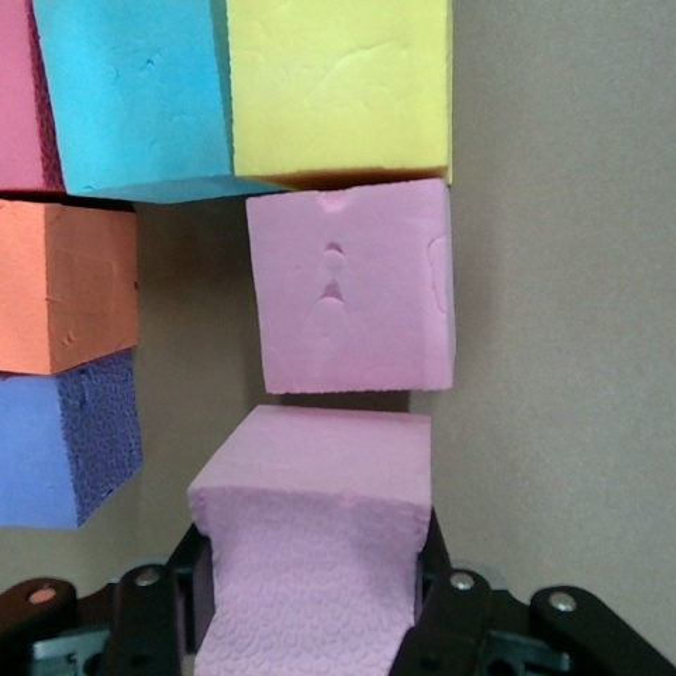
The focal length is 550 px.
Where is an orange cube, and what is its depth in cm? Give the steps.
Position in the image: (13, 279)
Opposite edges: (11, 372), (22, 200)
Apparent size = sqrt((22 - 11)^2 + (372 - 200)^2) = 172 px
Actual size: about 5.9 cm
Distance = focal length * actual size / apparent size = 550 * 5.9 / 172 = 18.9 cm
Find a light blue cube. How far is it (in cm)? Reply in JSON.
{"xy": [135, 92], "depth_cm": 16.4}
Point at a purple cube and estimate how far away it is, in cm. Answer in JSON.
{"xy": [19, 444], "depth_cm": 19.7}
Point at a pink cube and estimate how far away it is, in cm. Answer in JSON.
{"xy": [311, 541], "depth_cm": 12.7}
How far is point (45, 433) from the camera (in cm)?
19.5
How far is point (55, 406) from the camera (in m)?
0.193
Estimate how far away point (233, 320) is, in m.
0.234
